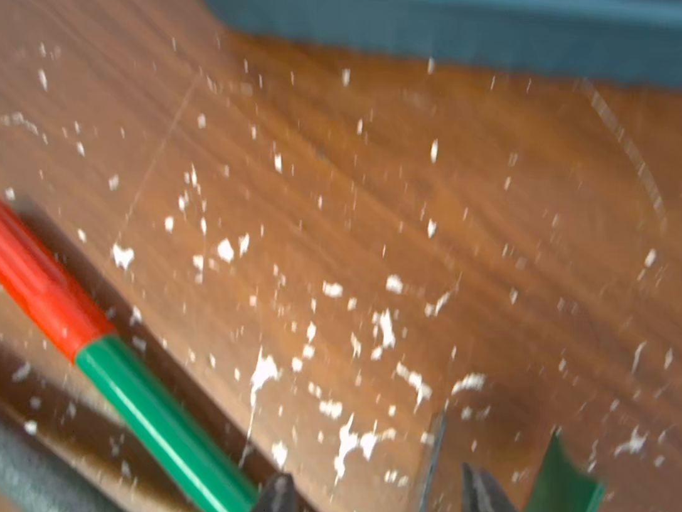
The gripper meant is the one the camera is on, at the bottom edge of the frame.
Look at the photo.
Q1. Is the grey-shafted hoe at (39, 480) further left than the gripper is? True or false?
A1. true

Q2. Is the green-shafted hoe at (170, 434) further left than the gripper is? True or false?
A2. true

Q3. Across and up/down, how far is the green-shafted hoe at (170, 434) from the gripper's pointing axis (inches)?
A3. Left by 3.9 inches and down by 2.7 inches.

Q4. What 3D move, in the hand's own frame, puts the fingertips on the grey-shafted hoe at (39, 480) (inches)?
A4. Left by 5.8 inches, down by 2.8 inches and forward by 2.3 inches.

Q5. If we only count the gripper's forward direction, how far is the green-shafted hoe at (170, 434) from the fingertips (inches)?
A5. Approximately 3.2 inches.

